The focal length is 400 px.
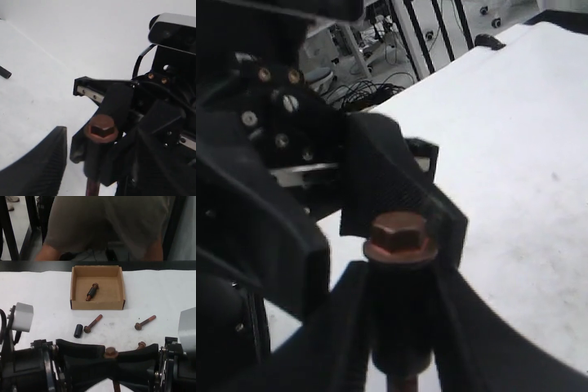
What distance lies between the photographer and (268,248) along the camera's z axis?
0.116 m

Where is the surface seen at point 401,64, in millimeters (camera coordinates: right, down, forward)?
(64, -899, 2699)

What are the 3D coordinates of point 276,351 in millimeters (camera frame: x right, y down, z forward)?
(-21, 28, 74)

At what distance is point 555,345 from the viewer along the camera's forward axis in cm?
29.1

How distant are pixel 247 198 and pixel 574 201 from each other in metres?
0.343

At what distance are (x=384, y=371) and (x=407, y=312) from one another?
0.74 inches

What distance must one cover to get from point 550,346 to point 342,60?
3.239 meters

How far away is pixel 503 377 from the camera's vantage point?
6.3 cm

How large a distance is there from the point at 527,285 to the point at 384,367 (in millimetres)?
252

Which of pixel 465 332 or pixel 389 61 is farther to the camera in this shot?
pixel 389 61

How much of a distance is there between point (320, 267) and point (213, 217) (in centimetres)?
5.7

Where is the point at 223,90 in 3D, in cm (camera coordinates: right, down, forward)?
(-6.6, -4.2, 15.8)

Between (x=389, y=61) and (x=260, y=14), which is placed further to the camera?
(x=389, y=61)

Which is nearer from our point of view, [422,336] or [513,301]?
[422,336]

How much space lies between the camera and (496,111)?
1.820 feet

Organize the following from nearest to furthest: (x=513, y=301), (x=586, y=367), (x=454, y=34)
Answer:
(x=586, y=367) < (x=513, y=301) < (x=454, y=34)

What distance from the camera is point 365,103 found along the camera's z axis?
2208 millimetres

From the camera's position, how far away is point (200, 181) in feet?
0.430

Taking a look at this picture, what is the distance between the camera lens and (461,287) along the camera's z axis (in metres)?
0.098

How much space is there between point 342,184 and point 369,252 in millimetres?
80

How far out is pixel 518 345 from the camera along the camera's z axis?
7.5 centimetres

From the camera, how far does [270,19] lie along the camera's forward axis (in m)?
0.169

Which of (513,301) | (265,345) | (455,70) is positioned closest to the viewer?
(513,301)
